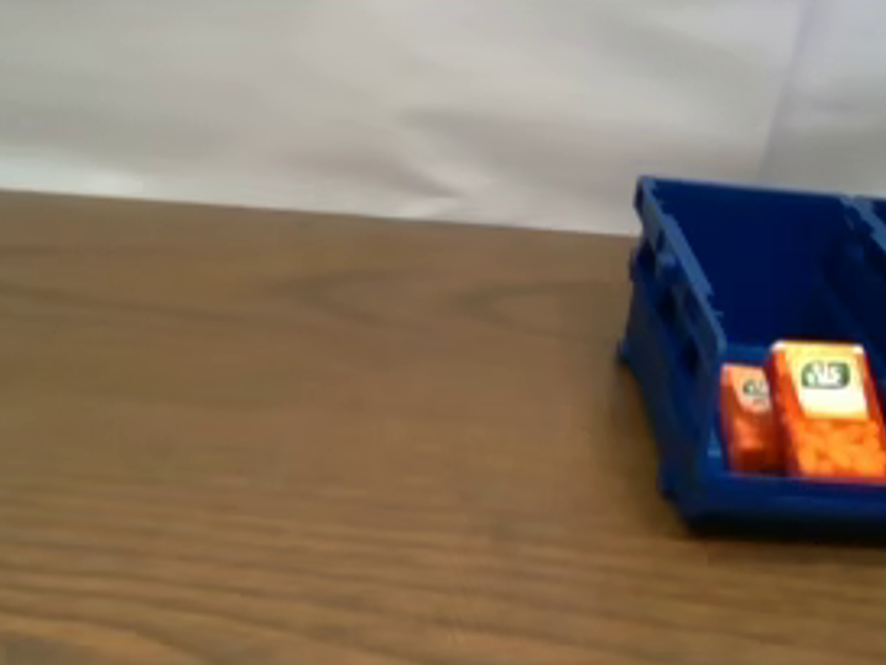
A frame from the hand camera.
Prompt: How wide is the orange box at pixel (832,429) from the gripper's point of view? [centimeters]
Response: 3.7cm

